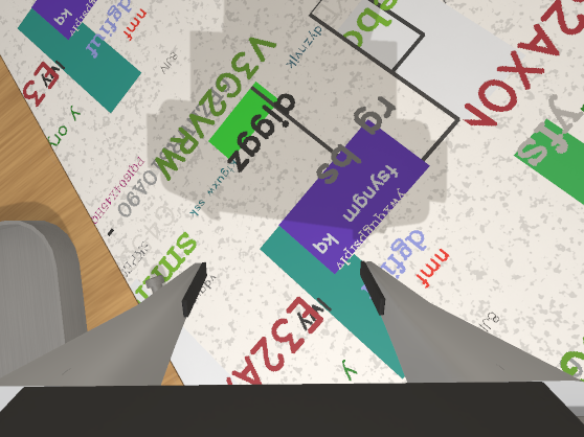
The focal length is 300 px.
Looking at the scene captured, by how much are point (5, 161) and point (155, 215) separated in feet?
0.364

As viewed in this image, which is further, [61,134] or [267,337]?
[61,134]

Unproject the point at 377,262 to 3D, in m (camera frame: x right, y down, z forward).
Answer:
(0.042, 0.022, 0.153)

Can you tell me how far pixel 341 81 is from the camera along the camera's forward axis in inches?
6.18

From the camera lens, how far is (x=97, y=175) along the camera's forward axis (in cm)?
17.9

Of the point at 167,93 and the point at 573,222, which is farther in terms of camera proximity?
the point at 167,93

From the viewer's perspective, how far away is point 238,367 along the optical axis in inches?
6.44

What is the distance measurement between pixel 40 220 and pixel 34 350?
77 mm

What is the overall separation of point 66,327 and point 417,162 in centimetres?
20.4

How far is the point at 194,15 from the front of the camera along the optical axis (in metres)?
0.171

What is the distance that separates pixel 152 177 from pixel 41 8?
5.43 inches

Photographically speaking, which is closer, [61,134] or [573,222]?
[573,222]

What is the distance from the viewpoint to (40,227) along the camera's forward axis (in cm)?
17.0

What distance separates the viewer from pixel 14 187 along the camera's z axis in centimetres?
18.7

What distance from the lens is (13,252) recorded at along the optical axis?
183mm

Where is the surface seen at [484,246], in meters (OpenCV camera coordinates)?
(0.090, 0.013, 0.146)

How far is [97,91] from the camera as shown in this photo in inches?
7.09
